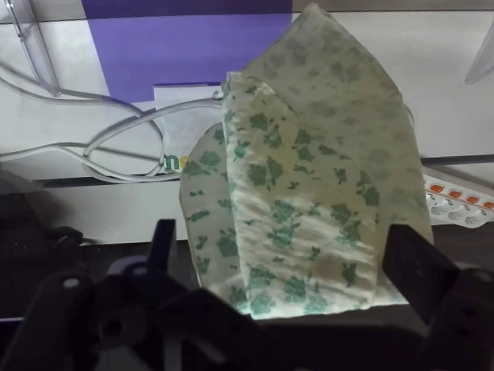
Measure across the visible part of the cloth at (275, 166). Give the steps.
True size ≈ 16.5 cm
Endpoints: (181, 182), (415, 144)
Apparent size = √((415 − 181)² + (182 − 144)²) = 237 px
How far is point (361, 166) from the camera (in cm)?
25.7
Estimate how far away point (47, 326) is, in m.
0.090
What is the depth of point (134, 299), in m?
0.108
